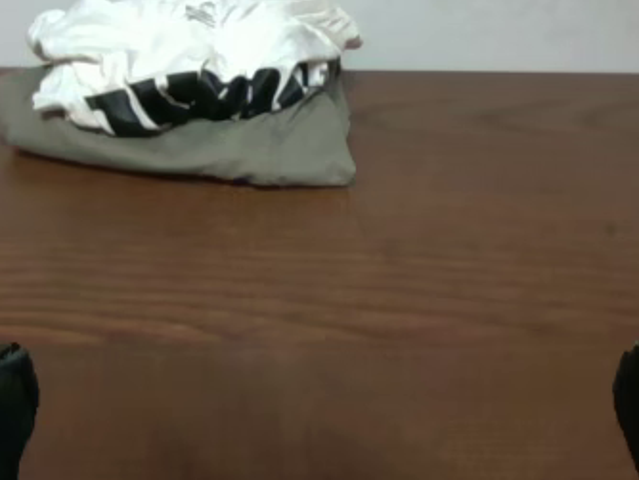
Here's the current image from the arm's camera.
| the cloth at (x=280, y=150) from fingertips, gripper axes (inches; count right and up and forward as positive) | -1.3, -4.6, 12.6 |
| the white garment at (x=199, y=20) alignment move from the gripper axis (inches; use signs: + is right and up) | -3.8, -1.7 |
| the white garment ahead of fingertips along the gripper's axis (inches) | 15.4 |
